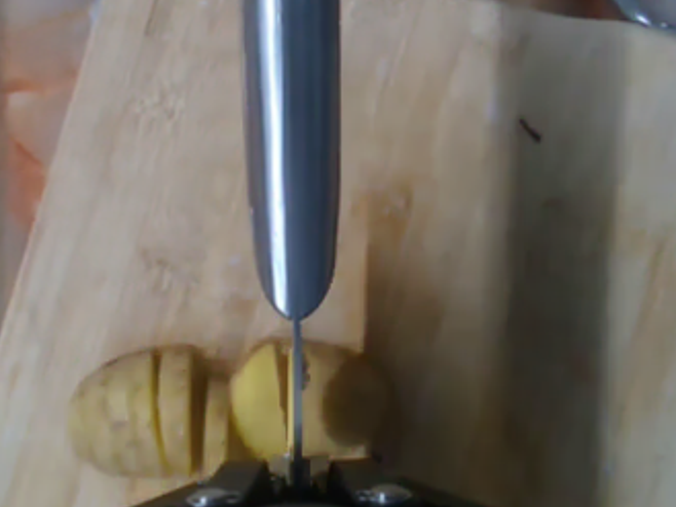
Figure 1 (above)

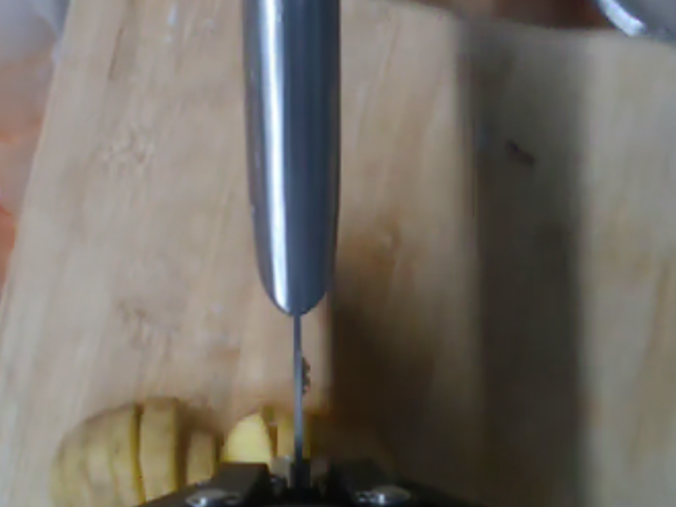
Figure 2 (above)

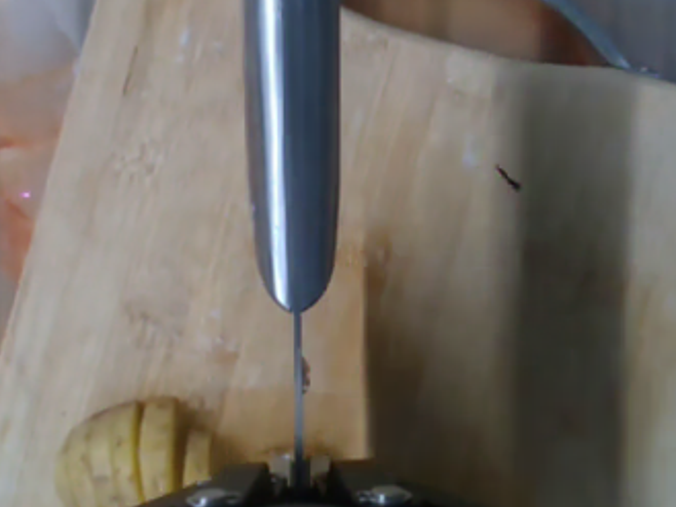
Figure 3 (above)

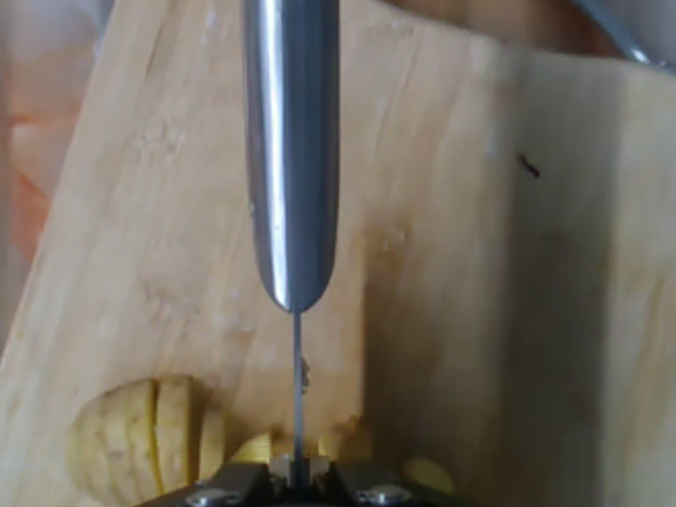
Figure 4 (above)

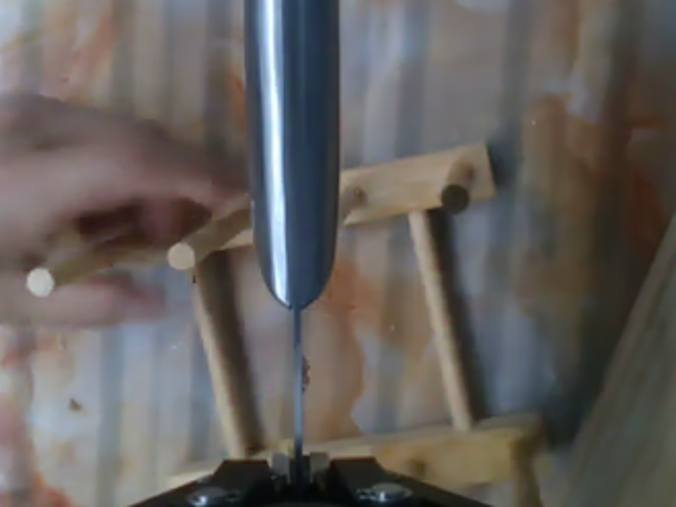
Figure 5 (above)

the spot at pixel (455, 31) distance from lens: 36 centimetres.
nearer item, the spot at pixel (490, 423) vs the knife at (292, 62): The knife at (292, 62).
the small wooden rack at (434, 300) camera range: 38 centimetres.
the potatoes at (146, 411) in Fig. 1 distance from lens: 28 centimetres.
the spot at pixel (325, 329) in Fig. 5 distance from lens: 39 centimetres.
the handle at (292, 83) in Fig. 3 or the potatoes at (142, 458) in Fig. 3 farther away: The potatoes.
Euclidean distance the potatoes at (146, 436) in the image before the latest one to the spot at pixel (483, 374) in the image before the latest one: 11 centimetres.
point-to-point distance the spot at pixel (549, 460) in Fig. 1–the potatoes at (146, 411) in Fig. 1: 13 centimetres.
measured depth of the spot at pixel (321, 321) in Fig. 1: 30 centimetres.
